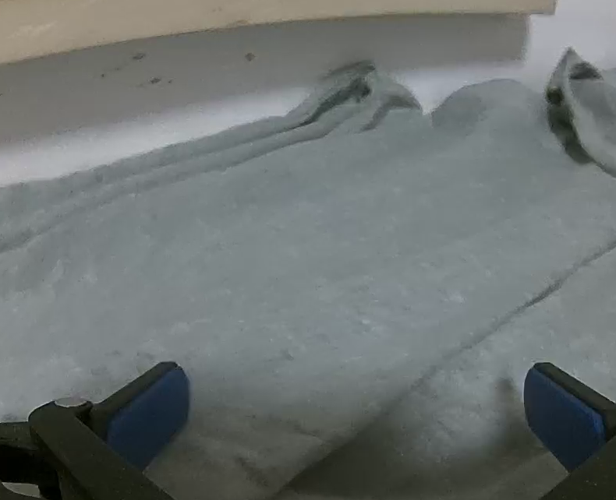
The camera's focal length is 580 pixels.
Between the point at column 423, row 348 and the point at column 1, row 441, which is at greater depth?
The point at column 423, row 348 lies farther out.
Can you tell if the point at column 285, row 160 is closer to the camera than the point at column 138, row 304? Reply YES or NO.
NO
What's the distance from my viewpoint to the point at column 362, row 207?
Depth: 26 centimeters.
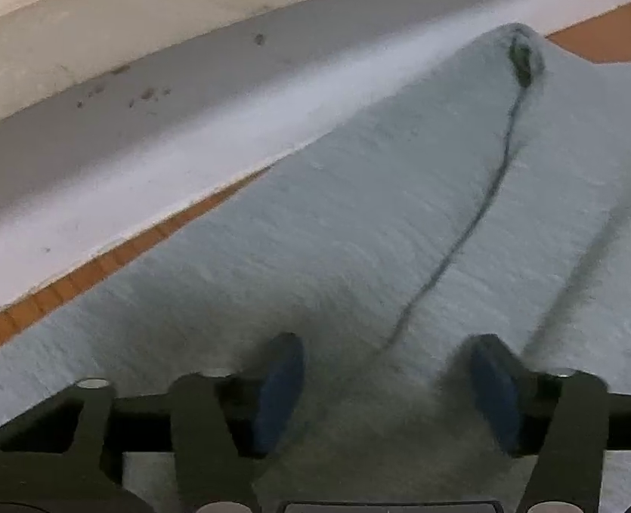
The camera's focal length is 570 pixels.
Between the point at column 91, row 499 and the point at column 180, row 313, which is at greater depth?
The point at column 180, row 313 lies farther out.
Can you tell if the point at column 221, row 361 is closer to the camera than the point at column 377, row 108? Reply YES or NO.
YES
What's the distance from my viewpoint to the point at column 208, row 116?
Depth: 22 centimeters.
